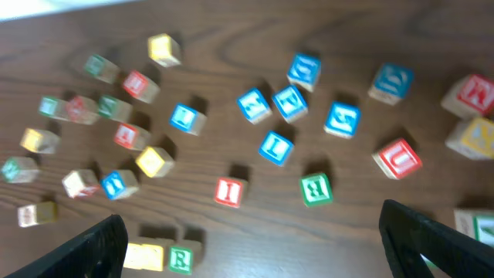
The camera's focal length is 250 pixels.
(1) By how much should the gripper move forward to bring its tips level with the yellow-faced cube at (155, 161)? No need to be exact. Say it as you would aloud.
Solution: Two hundred fourteen millimetres.
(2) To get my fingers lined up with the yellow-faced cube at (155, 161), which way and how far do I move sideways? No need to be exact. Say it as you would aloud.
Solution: One hundred eighteen millimetres left.
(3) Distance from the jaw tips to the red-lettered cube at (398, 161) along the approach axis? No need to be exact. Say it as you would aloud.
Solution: One hundred fifty-three millimetres.
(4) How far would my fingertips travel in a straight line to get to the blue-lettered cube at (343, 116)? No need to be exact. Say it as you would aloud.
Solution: Two hundred twenty millimetres.
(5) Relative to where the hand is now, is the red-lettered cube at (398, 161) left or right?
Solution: Right.
